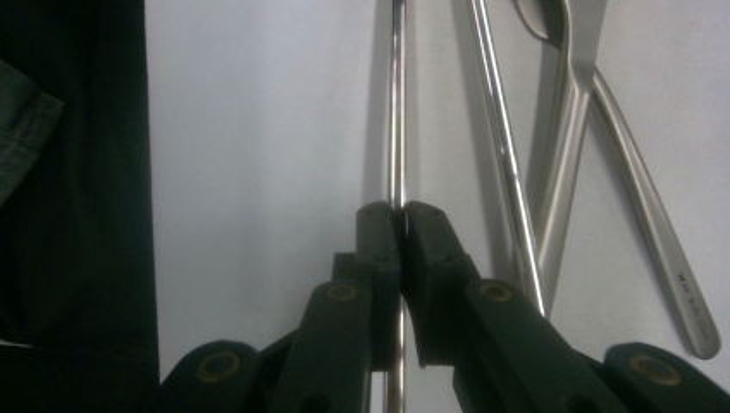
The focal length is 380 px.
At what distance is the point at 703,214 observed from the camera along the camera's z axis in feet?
0.467

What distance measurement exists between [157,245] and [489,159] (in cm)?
11.2

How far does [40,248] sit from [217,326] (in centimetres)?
11.9

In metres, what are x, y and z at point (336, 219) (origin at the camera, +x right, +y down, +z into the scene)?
(-0.009, 0.004, 0.123)

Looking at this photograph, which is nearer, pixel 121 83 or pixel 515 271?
pixel 515 271

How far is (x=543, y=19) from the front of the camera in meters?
0.127

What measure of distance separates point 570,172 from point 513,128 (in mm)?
25

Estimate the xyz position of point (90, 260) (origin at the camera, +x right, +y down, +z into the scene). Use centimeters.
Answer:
(-13.2, 2.6, 17.8)

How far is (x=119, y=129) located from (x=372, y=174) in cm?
12.9

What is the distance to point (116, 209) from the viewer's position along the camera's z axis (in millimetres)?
175

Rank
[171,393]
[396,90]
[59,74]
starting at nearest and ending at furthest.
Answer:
[171,393] < [396,90] < [59,74]

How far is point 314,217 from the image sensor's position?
12.1 centimetres

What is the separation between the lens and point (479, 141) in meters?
0.128

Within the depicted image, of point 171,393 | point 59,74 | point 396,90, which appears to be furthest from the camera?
point 59,74

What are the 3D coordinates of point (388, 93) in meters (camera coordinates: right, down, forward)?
(0.008, -0.037, 0.122)

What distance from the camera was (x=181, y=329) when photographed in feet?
0.387

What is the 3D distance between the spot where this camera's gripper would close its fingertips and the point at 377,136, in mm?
31

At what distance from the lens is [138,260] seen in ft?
0.597

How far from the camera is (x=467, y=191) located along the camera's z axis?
0.128 m

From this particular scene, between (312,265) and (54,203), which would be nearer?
(312,265)

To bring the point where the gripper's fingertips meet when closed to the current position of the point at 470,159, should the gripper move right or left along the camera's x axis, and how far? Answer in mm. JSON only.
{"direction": "right", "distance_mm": 27}

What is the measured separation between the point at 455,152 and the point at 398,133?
0.021 meters

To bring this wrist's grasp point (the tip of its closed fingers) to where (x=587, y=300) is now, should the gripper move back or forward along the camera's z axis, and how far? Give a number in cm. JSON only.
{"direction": "forward", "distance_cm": 2.5}

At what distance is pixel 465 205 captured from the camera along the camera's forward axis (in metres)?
0.129

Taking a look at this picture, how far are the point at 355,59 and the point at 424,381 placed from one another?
0.111 m

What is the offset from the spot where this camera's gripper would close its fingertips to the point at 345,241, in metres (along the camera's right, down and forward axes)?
(-0.015, 0.005, 0.011)

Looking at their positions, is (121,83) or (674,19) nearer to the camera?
(674,19)
